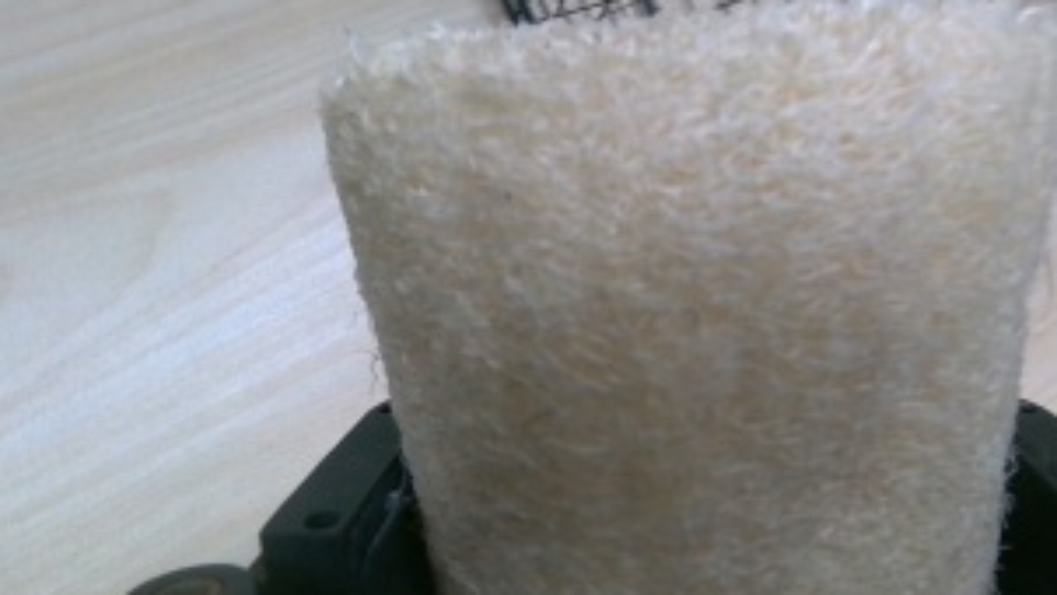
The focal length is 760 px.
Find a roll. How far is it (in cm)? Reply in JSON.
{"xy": [698, 407], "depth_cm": 5.5}
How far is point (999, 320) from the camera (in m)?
0.06
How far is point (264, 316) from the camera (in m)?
0.21
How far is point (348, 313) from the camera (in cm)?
21.9
